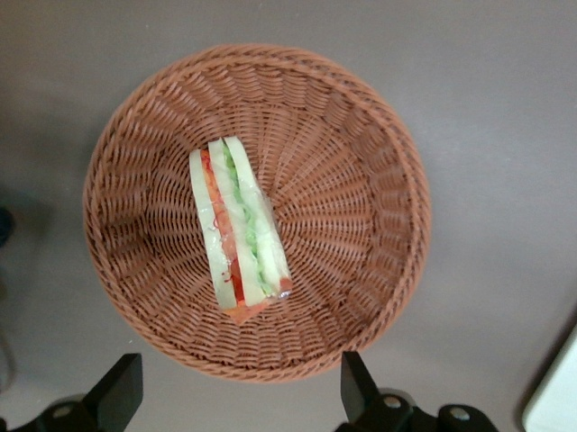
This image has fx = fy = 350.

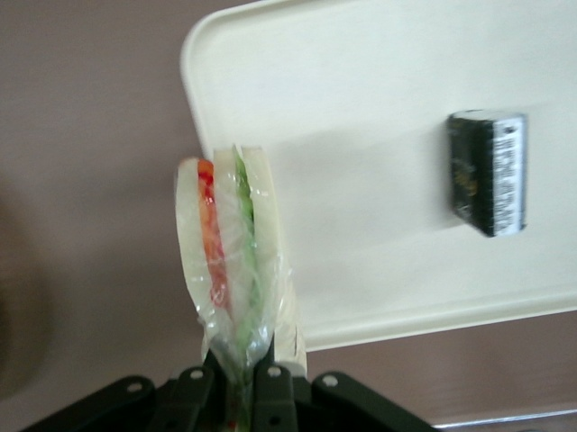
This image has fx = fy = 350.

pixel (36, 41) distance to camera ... 0.238 m
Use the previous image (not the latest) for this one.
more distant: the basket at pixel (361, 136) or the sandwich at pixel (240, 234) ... The basket
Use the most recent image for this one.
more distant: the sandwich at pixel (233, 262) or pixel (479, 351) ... Pixel (479, 351)
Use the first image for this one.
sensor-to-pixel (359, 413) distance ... 0.115 m
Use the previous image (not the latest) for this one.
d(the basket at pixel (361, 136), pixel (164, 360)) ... 0.316 m
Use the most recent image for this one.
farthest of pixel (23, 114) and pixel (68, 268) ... Pixel (68, 268)
